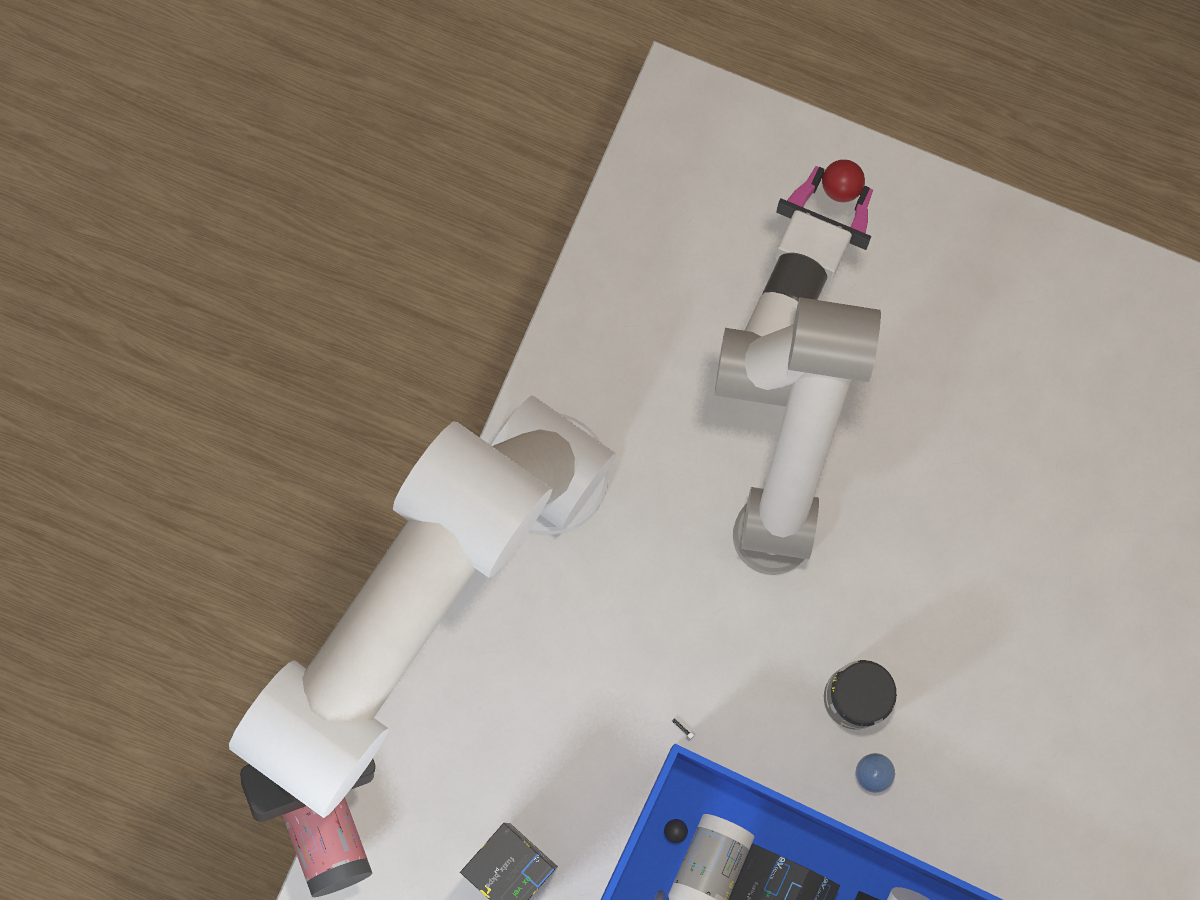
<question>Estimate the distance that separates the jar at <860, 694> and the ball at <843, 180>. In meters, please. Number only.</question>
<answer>0.55</answer>
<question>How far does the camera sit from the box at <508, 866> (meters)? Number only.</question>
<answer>2.26</answer>
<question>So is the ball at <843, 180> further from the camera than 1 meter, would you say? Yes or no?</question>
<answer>yes</answer>
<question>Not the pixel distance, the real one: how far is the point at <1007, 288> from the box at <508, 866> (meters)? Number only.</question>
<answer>0.87</answer>
